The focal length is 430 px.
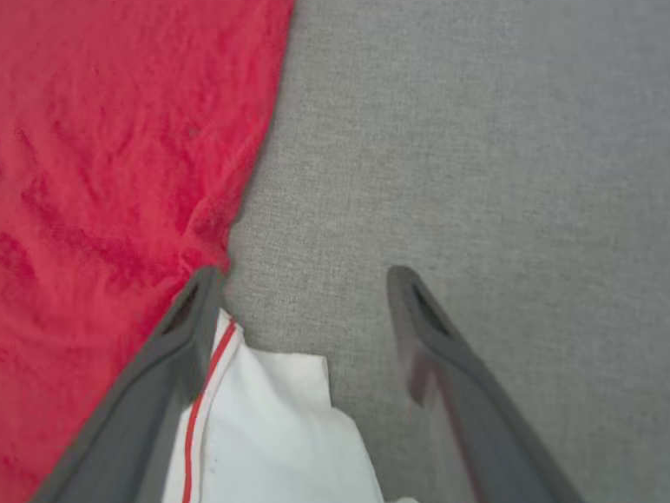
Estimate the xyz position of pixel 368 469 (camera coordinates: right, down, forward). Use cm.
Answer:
(1.3, 8.8, 17.1)

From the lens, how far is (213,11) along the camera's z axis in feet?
0.859

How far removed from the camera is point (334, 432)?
176mm

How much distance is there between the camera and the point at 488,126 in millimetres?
228

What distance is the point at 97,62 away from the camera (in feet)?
0.837

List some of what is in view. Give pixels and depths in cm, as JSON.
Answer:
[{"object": "tabletop", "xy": [569, 163], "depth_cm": 22.1}]

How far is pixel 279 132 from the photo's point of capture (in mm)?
232

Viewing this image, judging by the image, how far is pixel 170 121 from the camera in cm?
23.8

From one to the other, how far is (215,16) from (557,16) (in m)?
0.203

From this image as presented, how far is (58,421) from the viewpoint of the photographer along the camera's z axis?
20.0 centimetres

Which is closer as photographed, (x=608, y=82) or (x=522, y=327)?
(x=522, y=327)

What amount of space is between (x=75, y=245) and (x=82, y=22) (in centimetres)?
16.1

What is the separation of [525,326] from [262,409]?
0.126 m

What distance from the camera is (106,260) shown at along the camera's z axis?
0.216 m

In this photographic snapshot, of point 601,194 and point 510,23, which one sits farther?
point 510,23

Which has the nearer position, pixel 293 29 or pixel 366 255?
pixel 366 255

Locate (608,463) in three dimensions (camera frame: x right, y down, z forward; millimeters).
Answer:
(118, 91, 187)

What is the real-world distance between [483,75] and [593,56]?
0.061 meters
